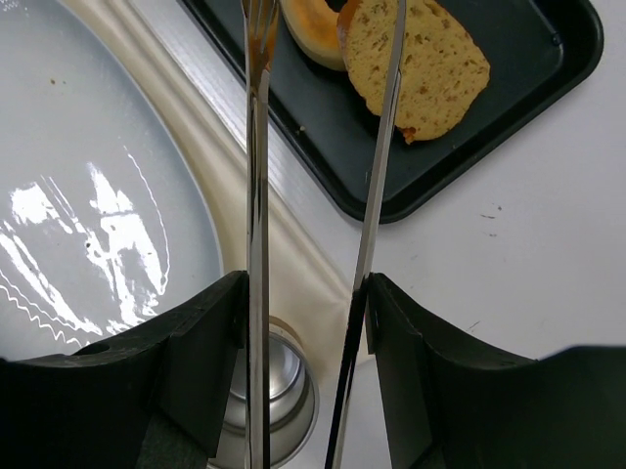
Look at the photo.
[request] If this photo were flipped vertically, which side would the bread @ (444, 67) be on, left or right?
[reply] right
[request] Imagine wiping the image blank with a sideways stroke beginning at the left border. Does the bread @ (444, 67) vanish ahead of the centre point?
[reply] no
